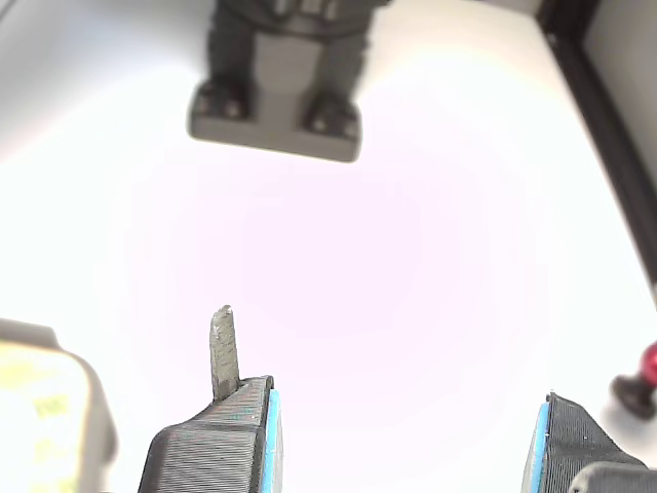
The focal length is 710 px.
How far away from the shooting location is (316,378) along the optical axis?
46.7 cm

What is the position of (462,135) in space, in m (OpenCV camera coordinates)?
(0.118, -0.123, 0.667)

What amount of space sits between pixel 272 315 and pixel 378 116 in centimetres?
25.8

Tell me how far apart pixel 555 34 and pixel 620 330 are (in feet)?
1.588

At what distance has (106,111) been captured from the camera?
1.936 feet

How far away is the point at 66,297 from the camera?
46.3cm

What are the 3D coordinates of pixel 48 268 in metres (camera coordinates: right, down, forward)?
(-0.212, 0.004, 0.475)

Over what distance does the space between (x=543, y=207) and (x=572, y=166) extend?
86mm

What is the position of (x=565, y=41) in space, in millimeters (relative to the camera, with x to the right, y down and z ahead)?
(298, -294, 852)

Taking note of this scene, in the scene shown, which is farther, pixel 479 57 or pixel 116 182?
pixel 479 57

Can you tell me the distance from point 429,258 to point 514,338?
0.093m

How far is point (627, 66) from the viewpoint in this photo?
759 mm

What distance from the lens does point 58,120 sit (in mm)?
572

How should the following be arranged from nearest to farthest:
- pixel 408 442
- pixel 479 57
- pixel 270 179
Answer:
pixel 408 442 → pixel 270 179 → pixel 479 57

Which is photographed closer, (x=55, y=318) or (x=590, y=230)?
(x=55, y=318)

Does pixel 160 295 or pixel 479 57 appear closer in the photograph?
pixel 160 295

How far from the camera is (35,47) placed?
0.637m

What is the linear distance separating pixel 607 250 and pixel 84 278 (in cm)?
44.7

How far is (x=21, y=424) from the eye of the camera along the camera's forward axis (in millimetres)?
348

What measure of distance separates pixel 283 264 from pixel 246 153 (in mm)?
122

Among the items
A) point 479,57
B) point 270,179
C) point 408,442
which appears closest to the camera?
point 408,442

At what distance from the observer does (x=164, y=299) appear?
0.478m

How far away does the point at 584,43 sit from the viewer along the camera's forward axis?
2.803 feet
